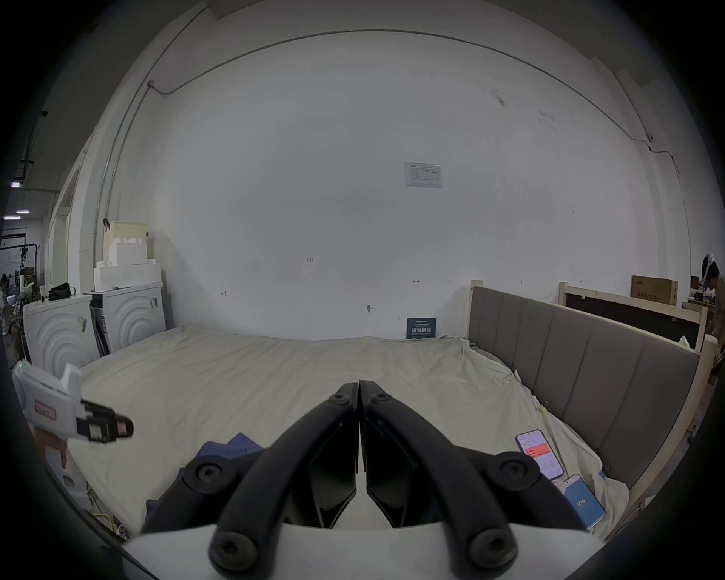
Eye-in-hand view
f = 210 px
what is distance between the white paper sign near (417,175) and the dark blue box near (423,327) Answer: approx. 910 mm
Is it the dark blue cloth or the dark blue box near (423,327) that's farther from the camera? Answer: the dark blue box
